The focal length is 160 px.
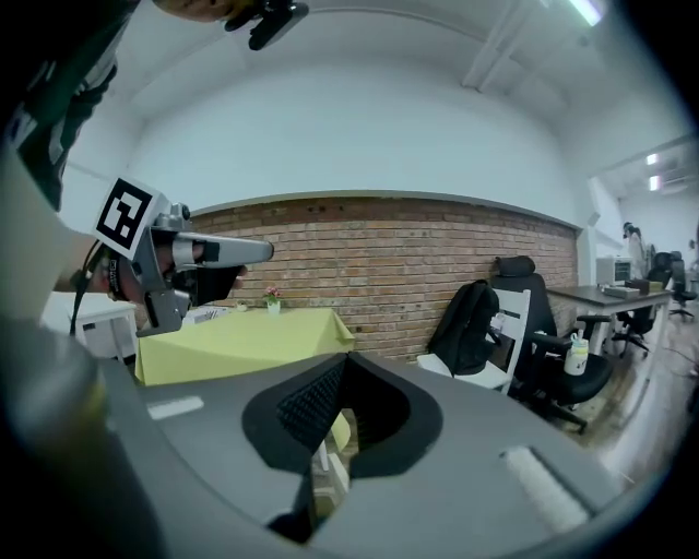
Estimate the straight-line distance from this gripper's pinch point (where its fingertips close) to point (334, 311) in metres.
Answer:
0.908

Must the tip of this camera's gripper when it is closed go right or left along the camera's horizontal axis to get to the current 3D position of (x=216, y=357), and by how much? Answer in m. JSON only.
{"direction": "left", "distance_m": 0.390}

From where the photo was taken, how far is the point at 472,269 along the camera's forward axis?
1.014 meters

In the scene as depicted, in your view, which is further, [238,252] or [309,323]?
[309,323]

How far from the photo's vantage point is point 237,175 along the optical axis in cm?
83.3

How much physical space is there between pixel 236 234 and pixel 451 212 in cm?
148.3

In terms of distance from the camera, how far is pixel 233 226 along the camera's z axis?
96.8 cm

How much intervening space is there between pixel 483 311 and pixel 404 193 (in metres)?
0.787

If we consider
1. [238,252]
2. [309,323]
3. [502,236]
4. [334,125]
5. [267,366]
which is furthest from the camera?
[502,236]

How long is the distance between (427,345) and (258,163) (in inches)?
63.73

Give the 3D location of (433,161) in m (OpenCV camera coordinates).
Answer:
(0.522, -0.718, 0.869)

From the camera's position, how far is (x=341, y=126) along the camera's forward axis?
84.5 centimetres

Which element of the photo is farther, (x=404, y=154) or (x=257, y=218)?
(x=257, y=218)

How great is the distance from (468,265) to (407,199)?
0.622m

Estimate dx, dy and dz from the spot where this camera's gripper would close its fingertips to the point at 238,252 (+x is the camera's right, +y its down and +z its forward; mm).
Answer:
(-106, -74, 40)

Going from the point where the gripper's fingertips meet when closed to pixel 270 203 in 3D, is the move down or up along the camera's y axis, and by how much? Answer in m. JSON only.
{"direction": "up", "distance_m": 0.513}

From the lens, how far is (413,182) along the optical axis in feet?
2.839

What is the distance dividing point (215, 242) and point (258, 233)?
0.996 meters

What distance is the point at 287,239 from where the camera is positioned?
0.980m

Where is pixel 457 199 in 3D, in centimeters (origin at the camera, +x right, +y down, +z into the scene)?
(69.7, -49.0, 92.4)

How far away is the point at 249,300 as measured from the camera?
0.976 meters

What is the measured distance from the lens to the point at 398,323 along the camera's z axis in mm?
1003

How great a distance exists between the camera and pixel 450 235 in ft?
3.307

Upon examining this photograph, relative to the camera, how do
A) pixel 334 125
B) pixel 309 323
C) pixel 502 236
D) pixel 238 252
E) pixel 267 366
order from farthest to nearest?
pixel 502 236, pixel 334 125, pixel 309 323, pixel 267 366, pixel 238 252

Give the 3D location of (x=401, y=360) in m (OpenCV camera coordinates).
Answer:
(0.337, 0.587, 1.005)

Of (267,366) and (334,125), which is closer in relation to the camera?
(267,366)

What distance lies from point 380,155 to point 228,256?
40.89 inches
